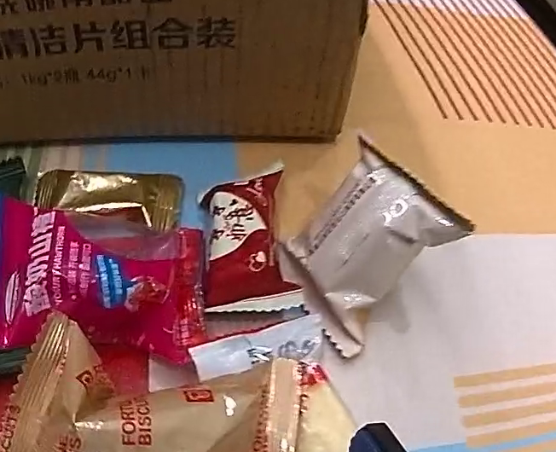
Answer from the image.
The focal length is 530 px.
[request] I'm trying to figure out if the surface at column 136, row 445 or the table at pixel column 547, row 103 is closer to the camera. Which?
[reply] The surface at column 136, row 445 sits closer.
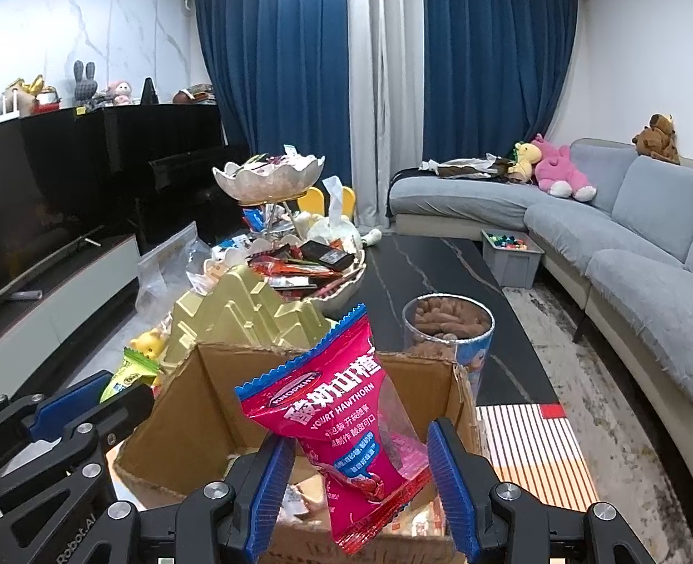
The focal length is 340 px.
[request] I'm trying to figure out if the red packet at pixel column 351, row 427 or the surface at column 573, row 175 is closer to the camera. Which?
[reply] The red packet at pixel column 351, row 427 sits closer.
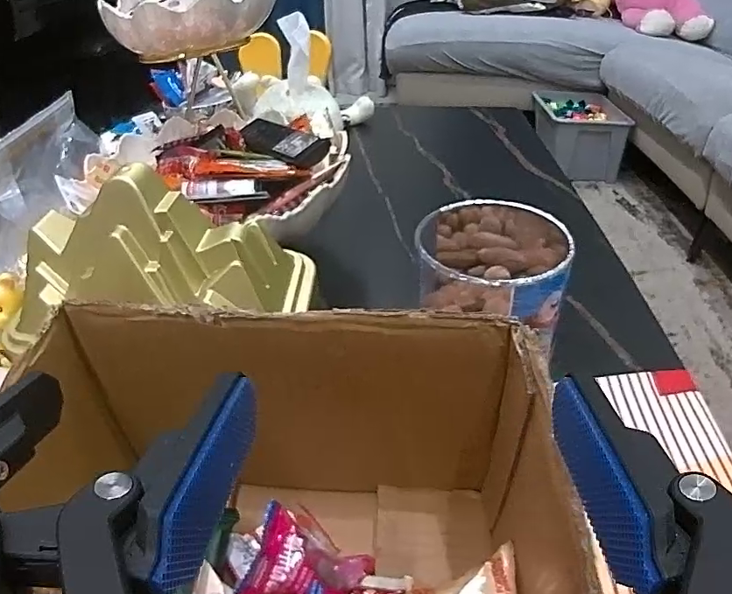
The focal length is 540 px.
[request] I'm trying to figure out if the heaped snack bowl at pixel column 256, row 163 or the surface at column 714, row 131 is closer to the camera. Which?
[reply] The heaped snack bowl at pixel column 256, row 163 sits closer.
